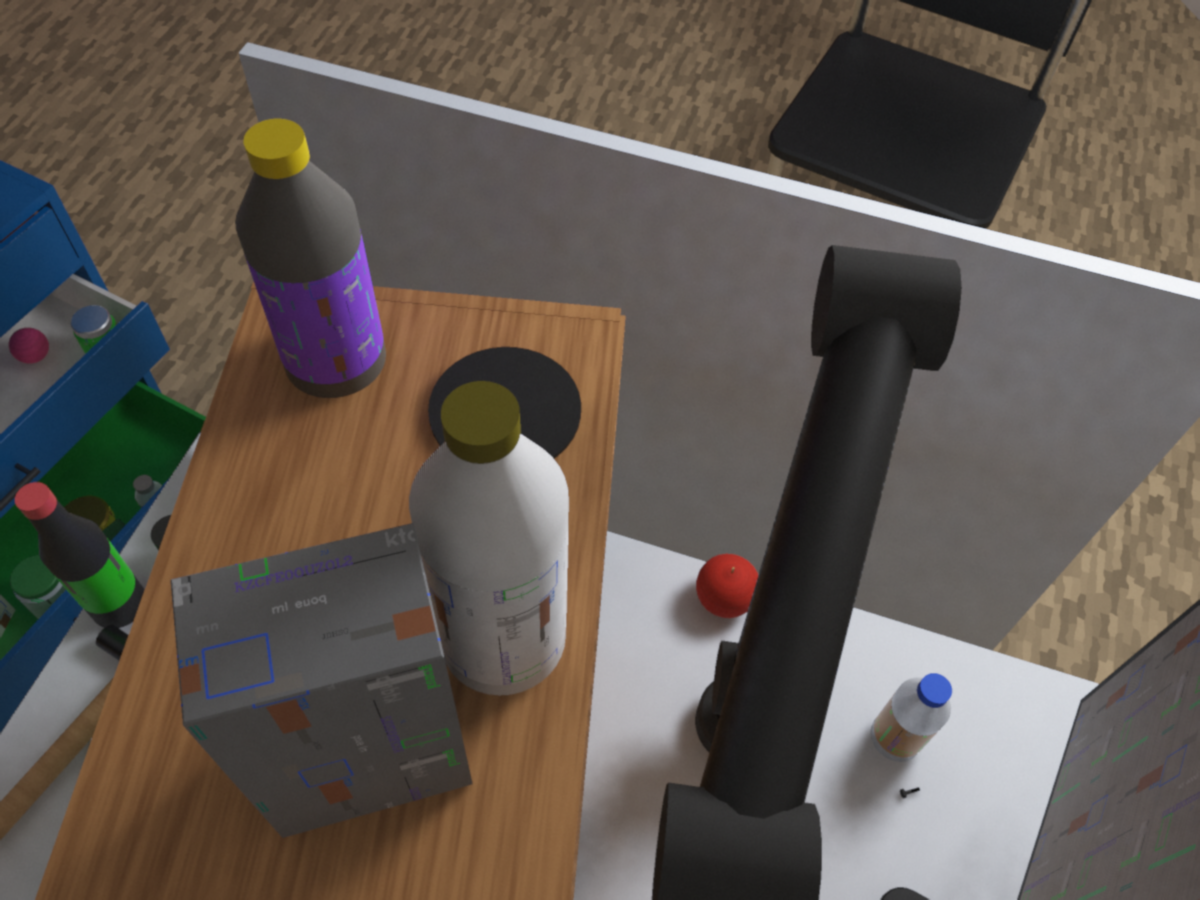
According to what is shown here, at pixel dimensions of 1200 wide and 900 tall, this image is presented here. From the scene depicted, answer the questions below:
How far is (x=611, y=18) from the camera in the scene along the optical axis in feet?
9.593

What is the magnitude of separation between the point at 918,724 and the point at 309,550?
766mm

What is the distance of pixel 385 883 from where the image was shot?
50.9 centimetres

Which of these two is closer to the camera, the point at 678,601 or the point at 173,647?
the point at 173,647

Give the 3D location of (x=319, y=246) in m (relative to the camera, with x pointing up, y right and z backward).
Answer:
(0.108, -0.149, -0.562)

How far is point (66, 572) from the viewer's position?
40.85 inches

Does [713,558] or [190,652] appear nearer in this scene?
[190,652]

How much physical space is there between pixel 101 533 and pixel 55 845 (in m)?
0.604

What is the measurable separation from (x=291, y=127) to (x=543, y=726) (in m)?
0.333

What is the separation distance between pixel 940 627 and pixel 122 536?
1309 mm

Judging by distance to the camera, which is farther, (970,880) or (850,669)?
(850,669)

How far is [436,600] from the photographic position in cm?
49.1

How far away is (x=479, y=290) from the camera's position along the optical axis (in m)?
1.360

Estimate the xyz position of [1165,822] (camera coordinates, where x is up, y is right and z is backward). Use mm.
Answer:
(-239, 362, -679)

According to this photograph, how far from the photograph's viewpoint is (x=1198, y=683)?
73.6cm

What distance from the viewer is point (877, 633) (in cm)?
118.0

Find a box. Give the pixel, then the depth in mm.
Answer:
[320, 680], 389 mm

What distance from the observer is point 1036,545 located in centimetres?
141.2
